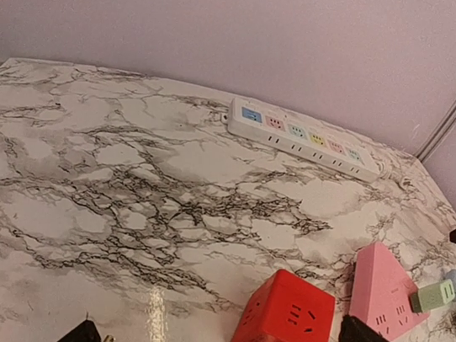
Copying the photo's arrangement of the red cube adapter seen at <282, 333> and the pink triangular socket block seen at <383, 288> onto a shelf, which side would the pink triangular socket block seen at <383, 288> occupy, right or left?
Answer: right
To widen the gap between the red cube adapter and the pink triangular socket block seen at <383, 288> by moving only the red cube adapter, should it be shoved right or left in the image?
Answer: left
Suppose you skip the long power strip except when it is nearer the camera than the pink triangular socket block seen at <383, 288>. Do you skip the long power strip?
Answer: yes
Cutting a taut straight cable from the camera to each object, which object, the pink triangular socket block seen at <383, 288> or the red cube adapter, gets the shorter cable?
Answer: the red cube adapter
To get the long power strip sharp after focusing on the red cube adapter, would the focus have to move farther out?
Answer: yes
